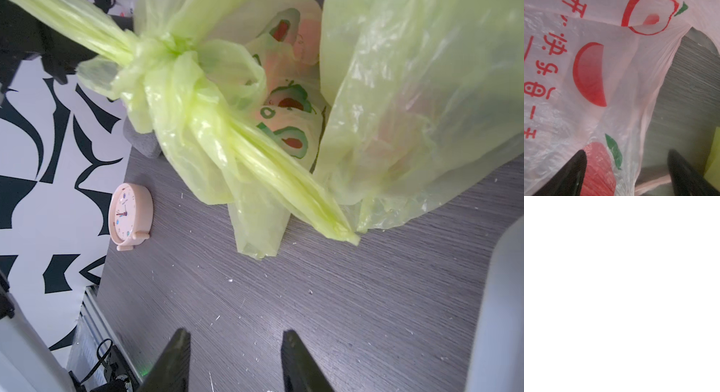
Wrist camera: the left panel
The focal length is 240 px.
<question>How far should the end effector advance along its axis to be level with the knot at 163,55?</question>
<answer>Around 87 mm.</answer>
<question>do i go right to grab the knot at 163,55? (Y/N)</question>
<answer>N.</answer>
